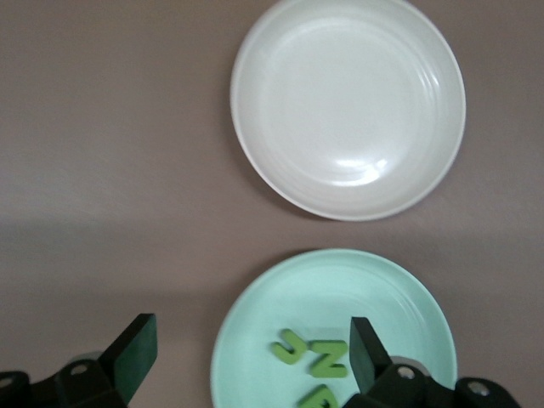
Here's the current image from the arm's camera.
Question: What is the two-direction offset between the gripper axis and the green letter at (325, 367)? Roughly is fine.
Answer: Go 53 millimeters right and 81 millimeters down.

Question: How far is the green plate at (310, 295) from my fingertips? Roughly is fine.
Answer: The fingertips are 122 millimeters from the green plate.

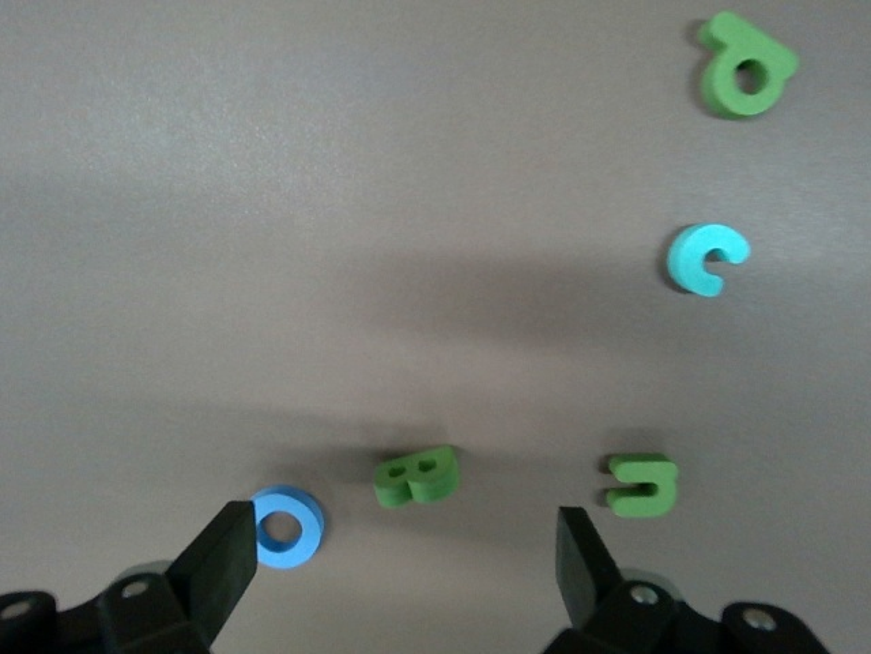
Question: What is the two-direction offset between the gripper axis and the small green letter at (742, 47)? Roughly is fine.
Answer: Go 109 millimeters right and 155 millimeters up.

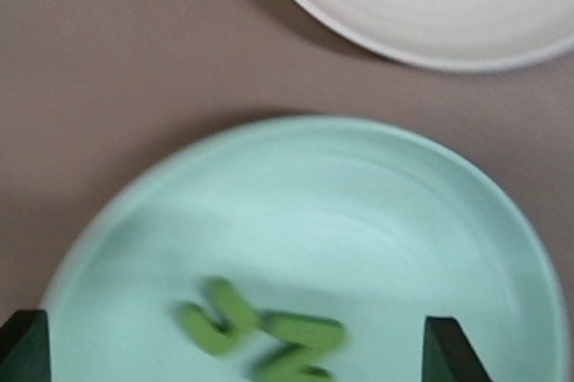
Question: What is the two-direction offset between the gripper axis and the green plate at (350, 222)? Roughly is fine.
Answer: Go 38 millimeters right and 10 millimeters up.

